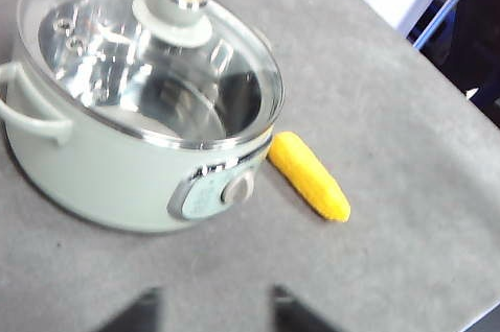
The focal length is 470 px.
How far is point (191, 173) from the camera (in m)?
0.380
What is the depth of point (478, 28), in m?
1.578
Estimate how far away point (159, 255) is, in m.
0.459
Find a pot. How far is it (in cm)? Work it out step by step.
Position in the image: (119, 152)
Opposite edges: (13, 52), (269, 147)
Size in the image = √((269 − 13)² + (147 − 52)²) = 273 px
Real size ≈ 22.4 cm
Depth = focal length × real size ÷ size in the image = 470 × 22.4 ÷ 273 = 38.6 cm
